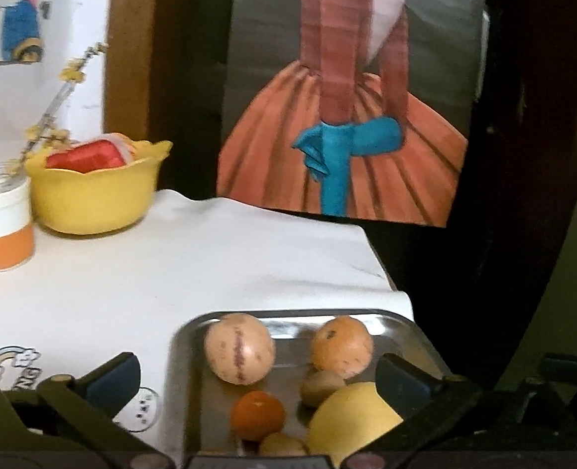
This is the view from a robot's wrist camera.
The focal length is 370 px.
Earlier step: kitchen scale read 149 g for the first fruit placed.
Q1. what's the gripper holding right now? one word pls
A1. Nothing

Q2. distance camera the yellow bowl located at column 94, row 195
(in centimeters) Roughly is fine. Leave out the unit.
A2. 38

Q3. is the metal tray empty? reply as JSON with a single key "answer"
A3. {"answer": "no"}

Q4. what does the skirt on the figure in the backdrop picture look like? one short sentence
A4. It's orange with darker pleat-like stripes fanning outward.

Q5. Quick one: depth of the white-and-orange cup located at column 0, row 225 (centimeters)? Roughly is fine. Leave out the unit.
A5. 30

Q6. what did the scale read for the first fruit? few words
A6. 149 g

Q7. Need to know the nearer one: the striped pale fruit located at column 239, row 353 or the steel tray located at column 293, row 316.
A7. striped pale fruit

